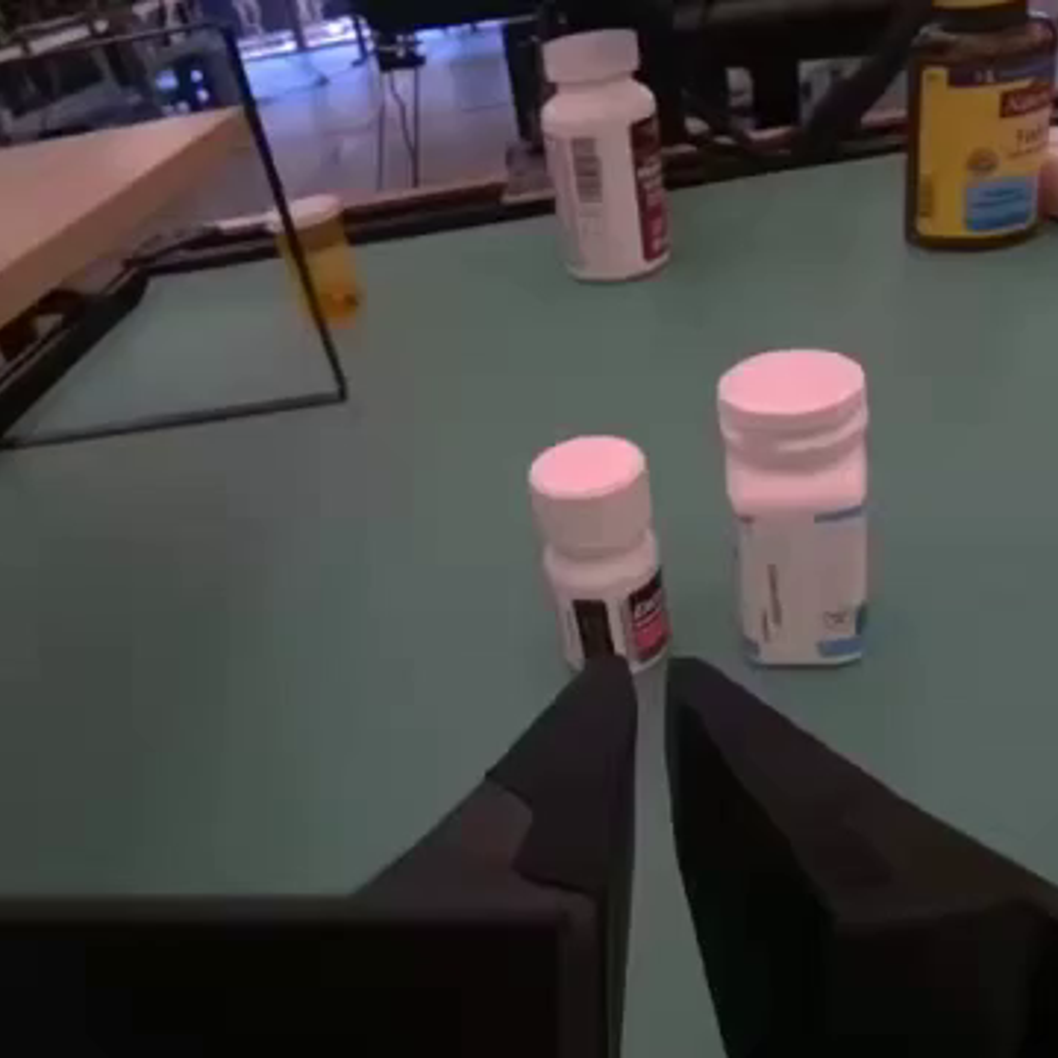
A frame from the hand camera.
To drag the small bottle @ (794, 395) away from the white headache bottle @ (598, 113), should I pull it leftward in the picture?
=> No
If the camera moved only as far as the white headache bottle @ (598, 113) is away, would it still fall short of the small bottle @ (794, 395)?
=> No
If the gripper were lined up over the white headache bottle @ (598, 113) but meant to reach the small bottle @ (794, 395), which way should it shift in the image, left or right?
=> Right
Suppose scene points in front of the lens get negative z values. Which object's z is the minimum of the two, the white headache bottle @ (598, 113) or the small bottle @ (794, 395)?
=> The white headache bottle
